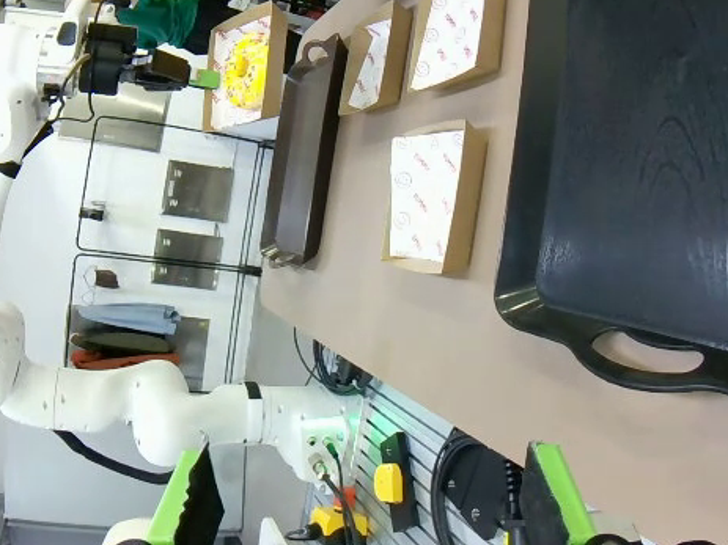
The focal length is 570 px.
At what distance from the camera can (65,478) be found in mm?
3555

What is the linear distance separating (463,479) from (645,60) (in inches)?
21.49

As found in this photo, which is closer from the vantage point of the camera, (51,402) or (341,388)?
(51,402)

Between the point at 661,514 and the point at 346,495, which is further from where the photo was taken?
the point at 346,495

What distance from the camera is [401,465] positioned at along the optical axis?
83.3 centimetres

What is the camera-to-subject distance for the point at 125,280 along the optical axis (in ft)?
12.63

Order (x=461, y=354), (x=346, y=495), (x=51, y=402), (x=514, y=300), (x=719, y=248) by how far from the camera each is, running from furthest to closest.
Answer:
(x=346, y=495) → (x=51, y=402) → (x=461, y=354) → (x=514, y=300) → (x=719, y=248)

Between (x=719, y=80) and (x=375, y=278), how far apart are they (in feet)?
1.55

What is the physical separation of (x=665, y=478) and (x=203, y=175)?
155.94 inches

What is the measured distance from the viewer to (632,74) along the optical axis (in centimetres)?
35.2

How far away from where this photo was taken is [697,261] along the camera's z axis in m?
0.30

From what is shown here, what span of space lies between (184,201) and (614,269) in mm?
3873

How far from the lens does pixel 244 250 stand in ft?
13.50

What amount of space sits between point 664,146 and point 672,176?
22 mm

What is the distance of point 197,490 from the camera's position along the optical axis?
0.422 ft

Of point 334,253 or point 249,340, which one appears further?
point 249,340

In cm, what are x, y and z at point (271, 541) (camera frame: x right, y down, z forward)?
(-21.1, 60.7, 118.3)

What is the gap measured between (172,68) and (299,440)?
0.67 meters

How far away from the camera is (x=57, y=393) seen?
82.0 cm

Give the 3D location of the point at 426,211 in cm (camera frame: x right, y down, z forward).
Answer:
(6.3, -6.2, 57.2)

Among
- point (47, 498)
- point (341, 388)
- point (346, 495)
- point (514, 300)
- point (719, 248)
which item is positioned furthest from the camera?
point (47, 498)

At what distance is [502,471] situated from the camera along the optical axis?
0.62 meters

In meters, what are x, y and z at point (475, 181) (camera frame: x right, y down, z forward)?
(0.103, -0.084, 0.515)
